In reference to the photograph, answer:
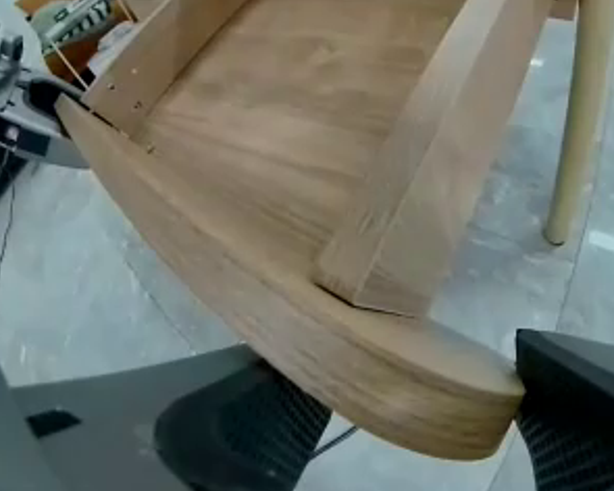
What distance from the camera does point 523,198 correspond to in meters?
0.405

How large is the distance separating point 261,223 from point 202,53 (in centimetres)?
26.3

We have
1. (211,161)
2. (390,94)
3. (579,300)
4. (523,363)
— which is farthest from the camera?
(579,300)

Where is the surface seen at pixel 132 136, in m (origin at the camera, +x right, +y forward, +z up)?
(-0.165, 0.279, 0.090)

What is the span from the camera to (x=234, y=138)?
0.609 feet

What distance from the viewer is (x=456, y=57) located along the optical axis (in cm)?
8.2

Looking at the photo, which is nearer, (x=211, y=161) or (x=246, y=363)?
(x=246, y=363)

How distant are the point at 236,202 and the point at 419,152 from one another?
111 mm

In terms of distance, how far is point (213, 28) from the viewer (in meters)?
0.311

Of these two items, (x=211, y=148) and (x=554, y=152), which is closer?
(x=211, y=148)

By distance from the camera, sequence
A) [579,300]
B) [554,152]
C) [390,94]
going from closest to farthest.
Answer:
[390,94]
[579,300]
[554,152]

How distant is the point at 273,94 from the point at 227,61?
12.6cm

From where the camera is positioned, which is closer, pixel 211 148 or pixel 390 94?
pixel 390 94

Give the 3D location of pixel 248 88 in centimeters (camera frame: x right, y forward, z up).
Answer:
(-4.6, 20.9, 10.6)

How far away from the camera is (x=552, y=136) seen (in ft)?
1.373

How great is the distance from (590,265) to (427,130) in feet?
1.390

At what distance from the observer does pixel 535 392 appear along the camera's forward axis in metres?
0.066

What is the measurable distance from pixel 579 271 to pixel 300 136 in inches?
16.38

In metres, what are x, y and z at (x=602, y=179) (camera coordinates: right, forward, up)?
(0.465, 0.344, 0.087)

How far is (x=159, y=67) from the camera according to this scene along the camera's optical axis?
30.1 centimetres

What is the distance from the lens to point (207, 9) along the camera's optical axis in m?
0.295

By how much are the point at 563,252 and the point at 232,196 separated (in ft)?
1.413

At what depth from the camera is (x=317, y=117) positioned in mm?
158
